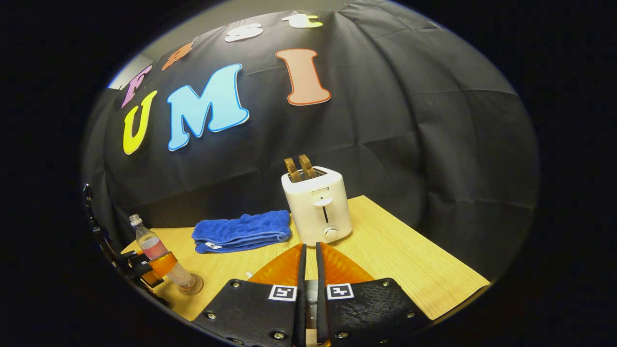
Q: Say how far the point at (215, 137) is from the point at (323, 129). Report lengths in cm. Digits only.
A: 35.6
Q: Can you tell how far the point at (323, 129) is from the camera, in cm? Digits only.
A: 49.9
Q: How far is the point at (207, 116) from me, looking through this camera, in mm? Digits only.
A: 392
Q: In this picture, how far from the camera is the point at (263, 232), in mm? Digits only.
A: 371
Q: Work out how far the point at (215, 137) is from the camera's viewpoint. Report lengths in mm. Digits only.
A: 422
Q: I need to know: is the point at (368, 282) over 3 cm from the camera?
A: yes
